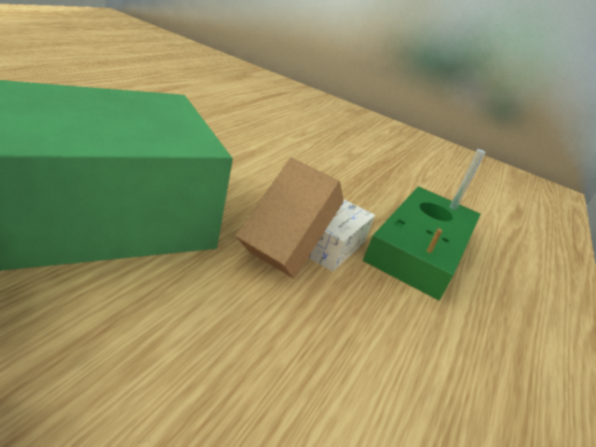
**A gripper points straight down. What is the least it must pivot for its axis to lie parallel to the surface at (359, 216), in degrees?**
90°.

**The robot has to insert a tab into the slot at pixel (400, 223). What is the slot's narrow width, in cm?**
0.7 centimetres.

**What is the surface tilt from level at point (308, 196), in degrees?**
43°.

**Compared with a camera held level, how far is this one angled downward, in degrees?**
31°.

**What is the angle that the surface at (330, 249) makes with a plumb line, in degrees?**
0°.

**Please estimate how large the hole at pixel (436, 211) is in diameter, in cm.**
3.4 centimetres.

